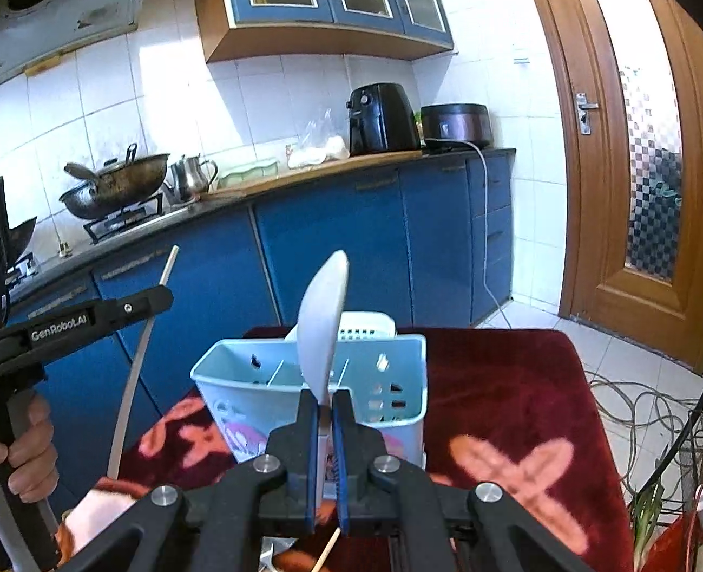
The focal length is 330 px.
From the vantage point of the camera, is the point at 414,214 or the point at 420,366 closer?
the point at 420,366

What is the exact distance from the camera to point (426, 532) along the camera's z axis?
0.053m

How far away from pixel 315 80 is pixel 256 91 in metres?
0.282

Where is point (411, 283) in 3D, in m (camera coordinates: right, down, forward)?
(0.202, -0.011, 1.107)

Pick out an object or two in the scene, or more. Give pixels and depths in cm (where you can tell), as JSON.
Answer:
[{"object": "white spoon", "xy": [321, 319], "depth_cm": 9.7}, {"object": "basket", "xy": [235, 379]}, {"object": "wooden door", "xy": [646, 130]}, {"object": "dark red flowered cloth", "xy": [511, 401], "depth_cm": 34.4}, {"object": "chopstick", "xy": [135, 374]}, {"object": "wok", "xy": [116, 184], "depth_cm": 60.9}]

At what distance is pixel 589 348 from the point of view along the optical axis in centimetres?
117.3

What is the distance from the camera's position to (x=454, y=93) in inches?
56.36

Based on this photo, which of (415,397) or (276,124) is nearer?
(415,397)

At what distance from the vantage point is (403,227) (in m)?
1.024

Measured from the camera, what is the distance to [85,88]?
0.706 metres

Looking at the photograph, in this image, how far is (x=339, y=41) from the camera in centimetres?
108.3

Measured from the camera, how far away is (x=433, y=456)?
0.297 metres

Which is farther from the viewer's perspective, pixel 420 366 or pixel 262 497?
pixel 420 366

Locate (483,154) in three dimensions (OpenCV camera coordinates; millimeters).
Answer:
(535, -532, 1189)

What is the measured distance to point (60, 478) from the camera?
49.3 cm

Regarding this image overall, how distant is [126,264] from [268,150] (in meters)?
0.815

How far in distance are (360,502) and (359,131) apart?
1.258 meters

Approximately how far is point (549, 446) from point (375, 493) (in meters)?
0.306
